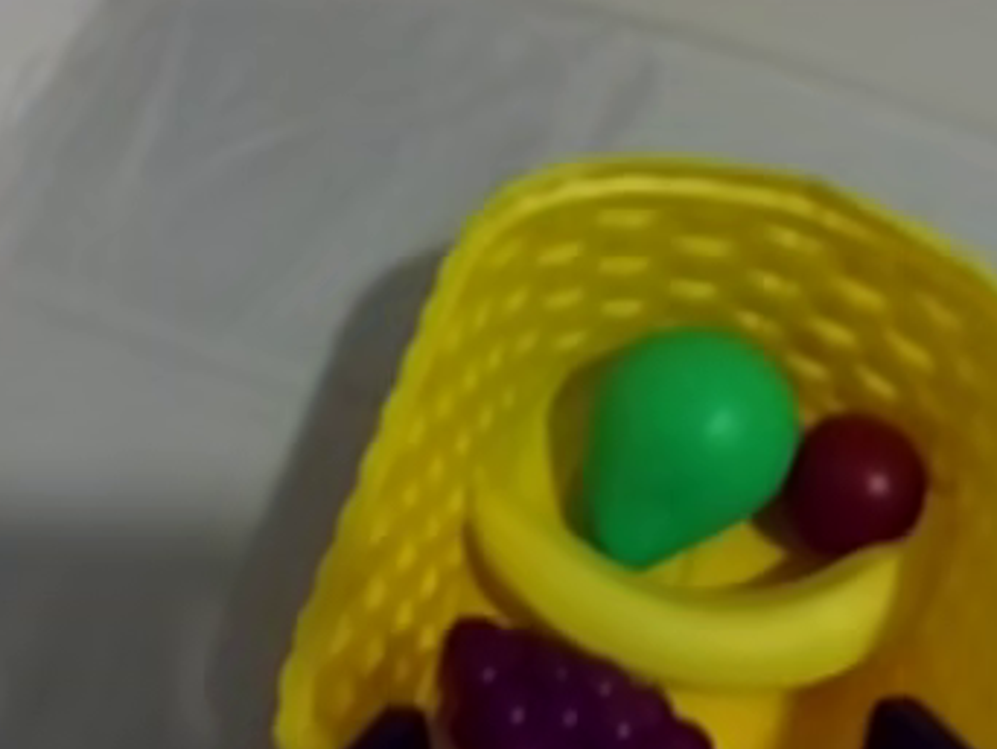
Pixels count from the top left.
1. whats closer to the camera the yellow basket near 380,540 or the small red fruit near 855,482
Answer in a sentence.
In this photo, of the yellow basket near 380,540 and the small red fruit near 855,482, the one closer to the camera is the yellow basket.
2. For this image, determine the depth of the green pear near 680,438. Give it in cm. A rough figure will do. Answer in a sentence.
From the viewpoint of this photo, the green pear near 680,438 is 37 cm away.
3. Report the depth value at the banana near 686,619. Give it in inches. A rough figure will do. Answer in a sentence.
Along the camera's viewing axis, the banana near 686,619 is 14 in out.
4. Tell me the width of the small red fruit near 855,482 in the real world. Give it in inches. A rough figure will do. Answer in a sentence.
The real width of the small red fruit near 855,482 is roughly 2 in.
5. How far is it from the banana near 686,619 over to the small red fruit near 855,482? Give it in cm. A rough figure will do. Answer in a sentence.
The straight-line distance between the banana near 686,619 and the small red fruit near 855,482 is 7 cm.
